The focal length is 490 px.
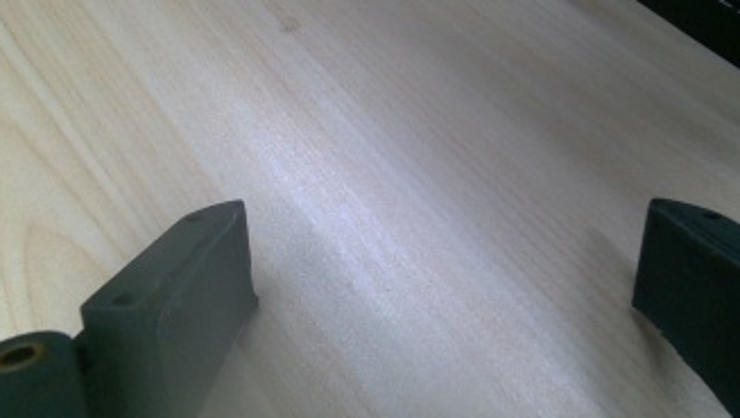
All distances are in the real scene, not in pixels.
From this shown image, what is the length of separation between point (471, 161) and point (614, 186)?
3.4 centimetres

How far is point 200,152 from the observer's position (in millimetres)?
124

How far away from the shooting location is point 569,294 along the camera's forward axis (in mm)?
100

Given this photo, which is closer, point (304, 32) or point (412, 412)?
point (412, 412)

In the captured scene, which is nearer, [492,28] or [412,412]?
[412,412]

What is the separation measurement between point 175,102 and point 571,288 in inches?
4.28

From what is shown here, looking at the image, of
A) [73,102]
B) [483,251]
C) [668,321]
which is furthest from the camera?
[73,102]

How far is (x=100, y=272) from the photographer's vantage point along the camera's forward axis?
0.363ft

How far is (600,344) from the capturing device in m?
0.095

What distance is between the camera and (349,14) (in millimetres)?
144

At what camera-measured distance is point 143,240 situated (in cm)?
11.4

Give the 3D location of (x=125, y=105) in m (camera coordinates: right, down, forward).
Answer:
(-0.065, -0.028, 0.133)

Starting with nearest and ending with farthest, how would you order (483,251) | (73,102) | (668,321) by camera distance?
(668,321)
(483,251)
(73,102)

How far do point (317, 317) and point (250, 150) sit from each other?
1.84 inches

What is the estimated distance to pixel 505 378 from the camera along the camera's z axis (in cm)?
9.4

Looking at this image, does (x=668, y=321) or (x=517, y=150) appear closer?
(x=668, y=321)

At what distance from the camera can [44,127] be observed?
13.1 centimetres

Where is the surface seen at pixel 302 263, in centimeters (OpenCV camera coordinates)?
(-1.5, 1.2, 10.9)

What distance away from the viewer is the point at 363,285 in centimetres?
10.5

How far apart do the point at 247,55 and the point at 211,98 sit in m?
0.017

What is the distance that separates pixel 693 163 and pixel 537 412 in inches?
2.77

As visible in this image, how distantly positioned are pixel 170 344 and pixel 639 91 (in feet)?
0.400

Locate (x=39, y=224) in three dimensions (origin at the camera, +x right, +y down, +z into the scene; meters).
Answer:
(-0.076, 0.004, 0.118)
